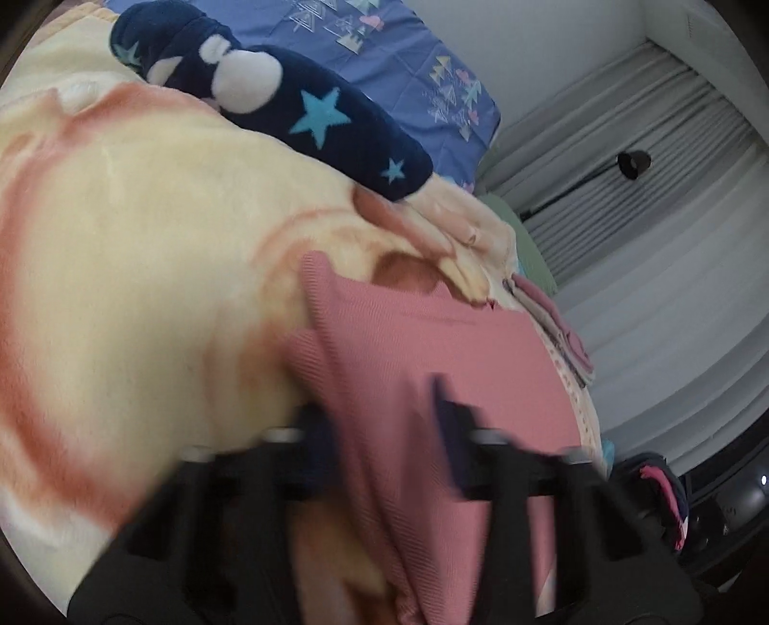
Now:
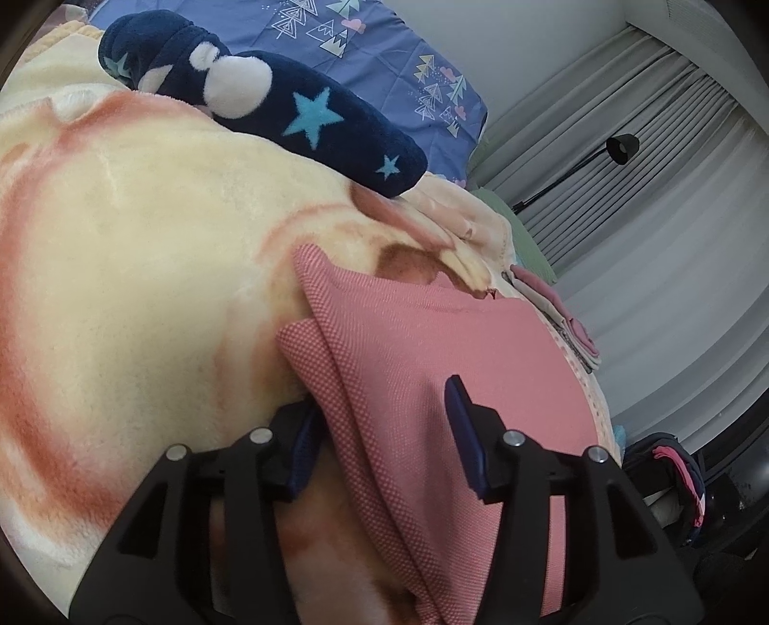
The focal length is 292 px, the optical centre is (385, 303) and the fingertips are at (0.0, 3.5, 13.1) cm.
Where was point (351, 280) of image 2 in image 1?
[350, 288]
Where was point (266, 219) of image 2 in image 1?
[262, 223]
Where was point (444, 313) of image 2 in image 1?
[440, 323]
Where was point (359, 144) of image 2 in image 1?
[365, 147]
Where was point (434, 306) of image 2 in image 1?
[430, 317]
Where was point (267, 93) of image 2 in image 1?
[276, 90]
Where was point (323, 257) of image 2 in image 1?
[328, 267]
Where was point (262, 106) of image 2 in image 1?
[270, 103]
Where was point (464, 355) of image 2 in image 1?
[458, 366]
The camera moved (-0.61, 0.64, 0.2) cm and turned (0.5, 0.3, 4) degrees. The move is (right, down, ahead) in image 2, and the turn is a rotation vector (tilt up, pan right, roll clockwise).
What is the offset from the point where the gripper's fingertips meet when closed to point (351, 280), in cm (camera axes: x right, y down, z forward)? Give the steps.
Same point in image 1: (350, 288)
Lens distortion: small
Without the rotation = (350, 288) rotated by (-0.5, -0.3, -4) degrees = (348, 293)
Shift in y = 293 - 280 = 13 px
Pixels from centre = 293 - 303 = -10 px
Depth = (focal length * move down - pixels from centre * move ahead) / shift = (292 * 0.64 - (-10) * 0.2) / 13 = (186.88 - (-2)) / 13 = 188.88 / 13 = 14.5 cm
Right of the camera = (x - centre x) * depth / focal length = (351 - 385) * 14.5 / 292 = -1.7 cm
Down from the camera = (y - centre y) * depth / focal length = (280 - 303) * 14.5 / 292 = -1.1 cm
From the fingertips = (right, down, depth) - fingertips = (-1.7, -1.1, 14.5) - (0.0, 3.5, 13.1) = (-1.7, -4.6, 1.4) cm
Between the fingers? no
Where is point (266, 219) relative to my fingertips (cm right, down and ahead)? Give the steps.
Same point in image 1: (262, 223)
Lens distortion: small
Without the rotation = (262, 223) rotated by (-0.5, -0.3, -4) degrees = (255, 234)
Shift in y = 234 - 219 = 15 px
Pixels from centre = 234 - 303 = -69 px
Depth = (focal length * move down - pixels from centre * move ahead) / shift = (292 * 0.64 - (-69) * 0.2) / 15 = (186.88 - (-13.8)) / 15 = 200.68 / 15 = 13.4 cm
Right of the camera: about -6.0 cm
Down from the camera: about -4.2 cm
From the fingertips = (right, down, depth) - fingertips = (-6.0, -4.2, 13.4) - (0.0, 3.5, 13.1) = (-6.0, -7.7, 0.3) cm
Between the fingers? no
